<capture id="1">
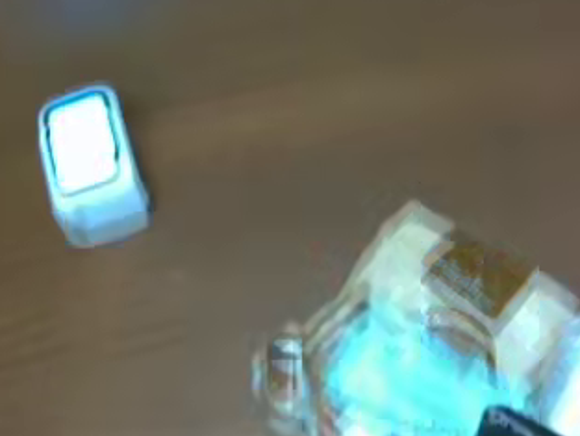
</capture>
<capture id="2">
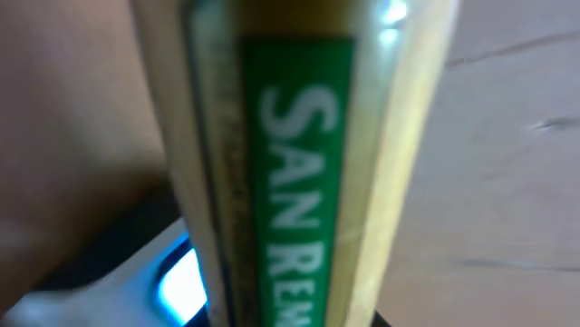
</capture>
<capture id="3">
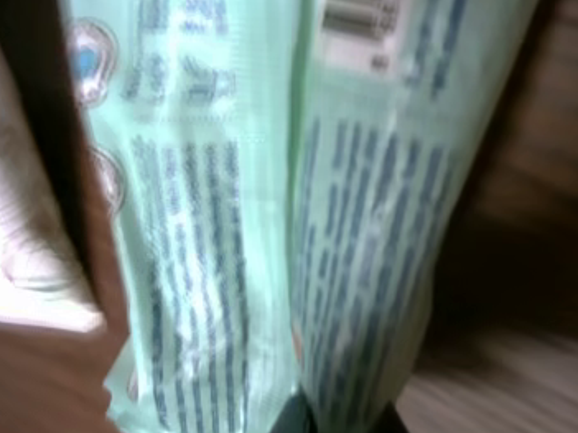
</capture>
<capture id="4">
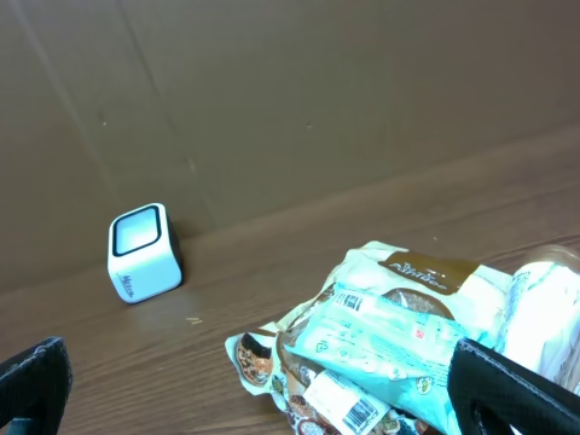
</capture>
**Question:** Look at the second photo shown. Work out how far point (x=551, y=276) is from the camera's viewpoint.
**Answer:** About 190 mm.

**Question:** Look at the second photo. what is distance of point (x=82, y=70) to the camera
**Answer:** About 157 mm.

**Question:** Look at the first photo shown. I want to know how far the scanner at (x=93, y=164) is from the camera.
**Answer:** About 574 mm.

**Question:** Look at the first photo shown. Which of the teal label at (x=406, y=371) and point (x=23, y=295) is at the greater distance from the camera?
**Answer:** Point (x=23, y=295).

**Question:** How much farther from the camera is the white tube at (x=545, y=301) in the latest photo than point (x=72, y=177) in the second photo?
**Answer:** 111 mm.

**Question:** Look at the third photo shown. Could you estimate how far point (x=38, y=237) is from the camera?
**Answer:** About 145 mm.

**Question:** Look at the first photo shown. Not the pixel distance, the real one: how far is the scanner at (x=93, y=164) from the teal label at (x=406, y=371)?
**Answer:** About 343 mm.

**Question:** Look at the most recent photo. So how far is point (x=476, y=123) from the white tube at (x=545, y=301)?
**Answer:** About 393 mm.

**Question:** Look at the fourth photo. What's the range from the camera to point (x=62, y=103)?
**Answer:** About 561 mm.

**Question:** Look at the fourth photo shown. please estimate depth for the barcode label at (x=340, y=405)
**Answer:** About 270 mm.

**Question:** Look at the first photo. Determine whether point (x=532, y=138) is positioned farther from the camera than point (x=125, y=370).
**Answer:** Yes.

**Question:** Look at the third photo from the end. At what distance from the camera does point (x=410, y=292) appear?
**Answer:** About 242 mm.

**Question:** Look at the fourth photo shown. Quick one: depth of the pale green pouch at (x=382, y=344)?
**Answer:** About 282 mm.

